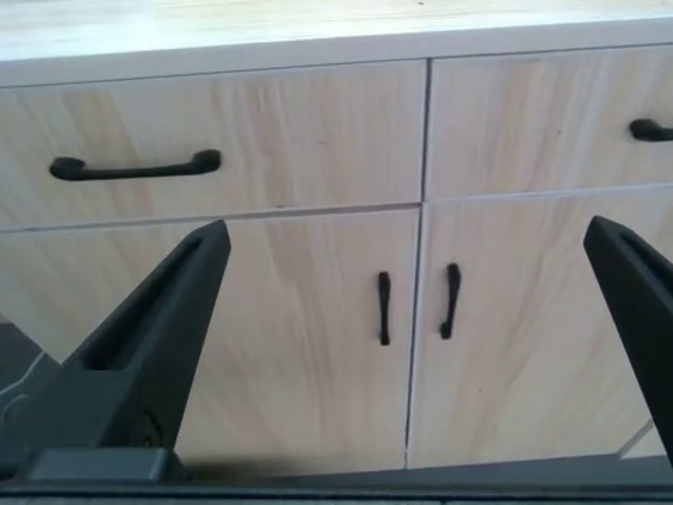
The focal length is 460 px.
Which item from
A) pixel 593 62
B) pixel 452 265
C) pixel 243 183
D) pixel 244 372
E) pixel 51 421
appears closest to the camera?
pixel 51 421

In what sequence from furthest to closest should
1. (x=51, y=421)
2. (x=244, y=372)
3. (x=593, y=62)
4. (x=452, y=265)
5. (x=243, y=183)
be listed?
(x=244, y=372), (x=452, y=265), (x=243, y=183), (x=593, y=62), (x=51, y=421)

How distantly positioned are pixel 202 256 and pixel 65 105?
30.6 cm

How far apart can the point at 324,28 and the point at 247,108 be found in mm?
81

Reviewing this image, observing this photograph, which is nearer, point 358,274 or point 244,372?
point 358,274

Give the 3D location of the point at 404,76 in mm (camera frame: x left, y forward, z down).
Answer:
(-50, 331, -128)

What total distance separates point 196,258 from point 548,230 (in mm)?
459

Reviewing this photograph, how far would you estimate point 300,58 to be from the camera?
32.2 centimetres

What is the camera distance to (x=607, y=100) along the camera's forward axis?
1.173 feet

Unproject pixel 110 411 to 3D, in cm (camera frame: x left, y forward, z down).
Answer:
(3.2, 6.9, 2.3)

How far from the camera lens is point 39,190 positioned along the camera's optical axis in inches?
16.13

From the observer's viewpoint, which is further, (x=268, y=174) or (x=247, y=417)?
(x=247, y=417)

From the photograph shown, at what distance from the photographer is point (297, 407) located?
76.6 cm

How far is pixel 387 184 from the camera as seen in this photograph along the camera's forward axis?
0.416 meters

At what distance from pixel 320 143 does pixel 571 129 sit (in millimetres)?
216

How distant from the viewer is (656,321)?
8.6 centimetres

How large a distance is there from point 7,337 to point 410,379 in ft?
3.884

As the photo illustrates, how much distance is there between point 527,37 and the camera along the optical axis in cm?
31.5

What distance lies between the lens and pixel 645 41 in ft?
1.059

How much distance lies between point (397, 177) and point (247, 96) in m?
0.146

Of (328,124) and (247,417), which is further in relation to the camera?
(247,417)

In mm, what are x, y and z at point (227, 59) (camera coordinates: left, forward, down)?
(74, 324, -133)

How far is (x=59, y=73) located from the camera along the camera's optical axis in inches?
12.97
